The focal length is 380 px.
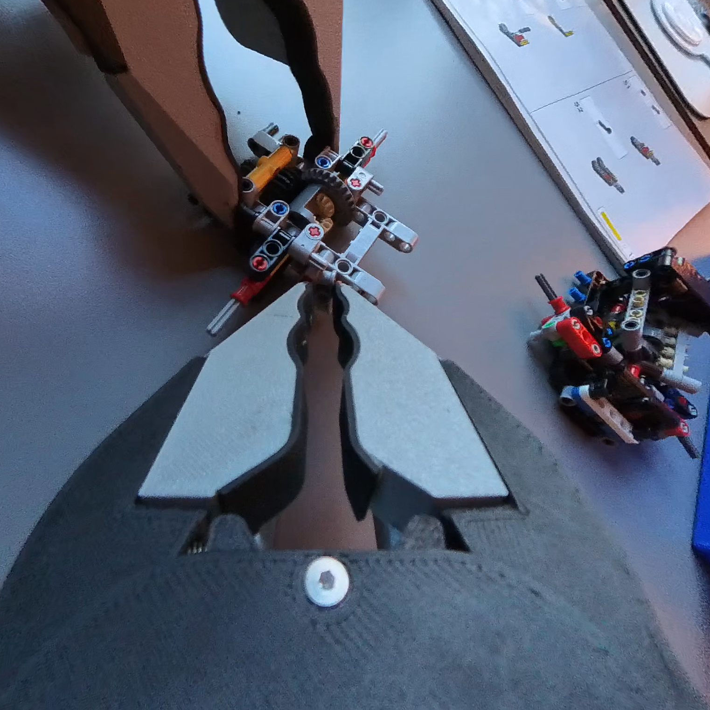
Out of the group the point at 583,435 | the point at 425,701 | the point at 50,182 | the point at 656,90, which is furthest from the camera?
the point at 656,90

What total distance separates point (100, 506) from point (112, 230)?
0.112 metres

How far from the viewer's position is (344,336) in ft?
0.360

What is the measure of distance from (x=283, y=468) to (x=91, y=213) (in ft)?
0.417

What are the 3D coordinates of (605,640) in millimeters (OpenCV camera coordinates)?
(29, 34, 51)

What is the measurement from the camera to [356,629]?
49 mm

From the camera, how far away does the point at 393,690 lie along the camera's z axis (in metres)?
0.045

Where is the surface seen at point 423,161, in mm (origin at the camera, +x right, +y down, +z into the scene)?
(38, -112, 211)

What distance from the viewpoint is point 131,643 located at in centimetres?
4.5

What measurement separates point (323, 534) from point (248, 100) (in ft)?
0.638

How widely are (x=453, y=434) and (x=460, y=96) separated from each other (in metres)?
0.249

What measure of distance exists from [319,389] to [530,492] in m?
0.097

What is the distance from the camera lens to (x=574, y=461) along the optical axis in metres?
0.210

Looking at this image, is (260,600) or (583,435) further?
(583,435)

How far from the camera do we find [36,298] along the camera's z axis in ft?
0.383

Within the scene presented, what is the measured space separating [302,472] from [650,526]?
22.9 centimetres

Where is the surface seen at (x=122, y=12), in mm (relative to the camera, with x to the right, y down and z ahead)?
(-57, -83, 79)

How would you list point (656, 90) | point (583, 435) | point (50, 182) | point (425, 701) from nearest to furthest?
1. point (425, 701)
2. point (50, 182)
3. point (583, 435)
4. point (656, 90)

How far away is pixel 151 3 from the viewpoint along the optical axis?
0.082 metres

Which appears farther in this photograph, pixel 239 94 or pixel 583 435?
pixel 583 435

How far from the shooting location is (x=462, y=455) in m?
0.076

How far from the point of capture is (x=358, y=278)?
0.147 metres

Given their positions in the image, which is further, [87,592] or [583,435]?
[583,435]
